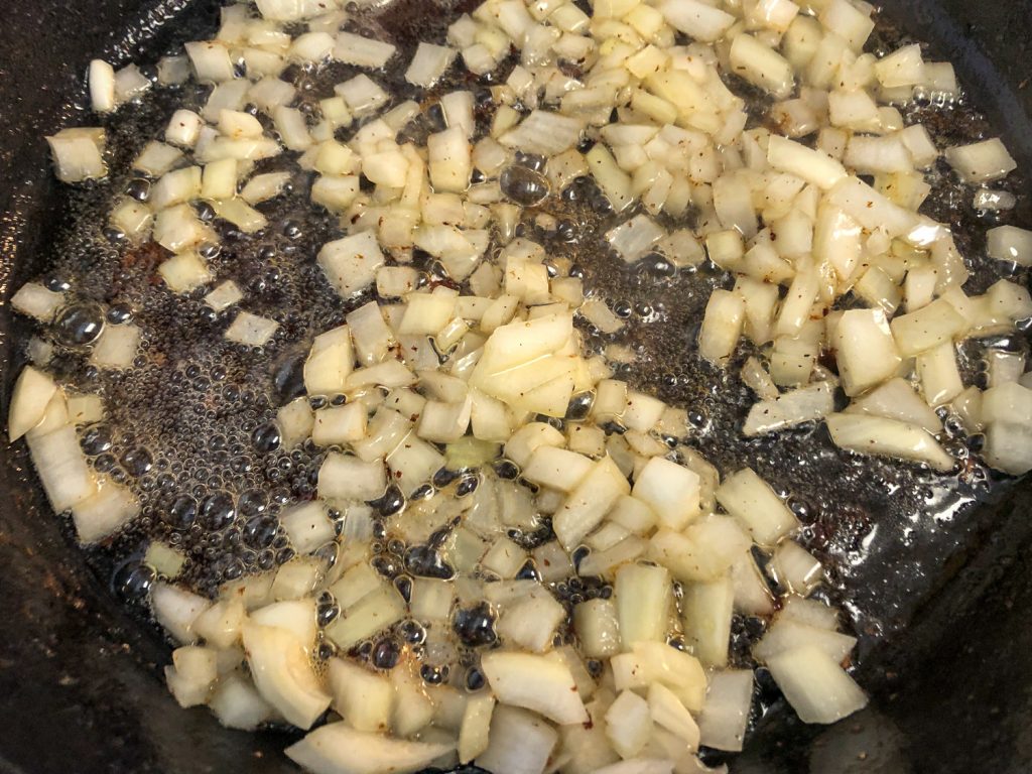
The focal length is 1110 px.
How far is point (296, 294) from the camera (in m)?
0.238
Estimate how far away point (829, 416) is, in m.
0.222
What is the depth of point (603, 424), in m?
0.223
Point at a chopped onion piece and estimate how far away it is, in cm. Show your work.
Pixel: (888, 439)
Endpoints: (827, 423), (955, 461)
Size in pixels = sqrt((955 - 827)^2 + (461 - 423)^2) = 134 px
Physical size: about 2.6 cm
Depth = focal length * physical size / size in pixels = 1110 * 2.6 / 134 = 21.5 cm
